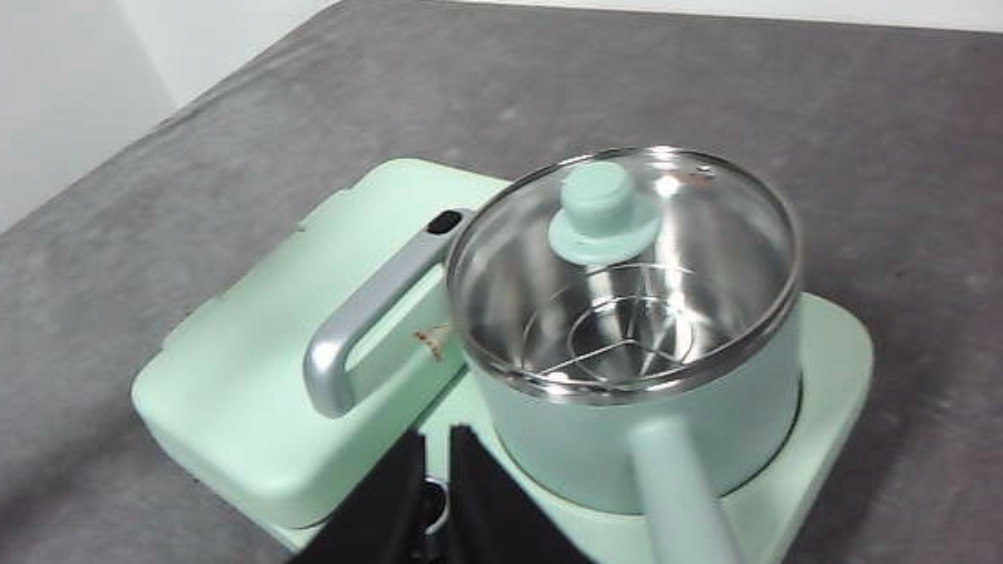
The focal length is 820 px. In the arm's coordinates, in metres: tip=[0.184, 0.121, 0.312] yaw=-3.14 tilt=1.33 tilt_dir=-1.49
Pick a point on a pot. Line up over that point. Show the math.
Pot: pixel (624, 283)
Going straight down, the gripper lands: below the picture
Gap right in the picture ~ 0.044 m
Gap up in the picture ~ 0.236 m
Picture right, in the arm's axes = (cos(yaw), sin(yaw)) = (cos(-3.14), sin(-3.14)) = (-1.000, -0.002)
Picture up, in the arm's axes = (-sin(yaw), cos(yaw)) = (0.002, -1.000)
Move = gap right * picture right + gap up * picture up = 0.044 * (-1.000, -0.002) + 0.236 * (0.002, -1.000) = (-0.044, -0.236) m
Goal = tip + move = (0.184, 0.121) + (-0.044, -0.236) = (0.140, -0.115) m
Length of the move = sqrt((-0.044)**2 + (-0.236)**2) = 0.240 m
Lined up to begin with (within 0.02 m)? 0.240 >= 0.02, so no
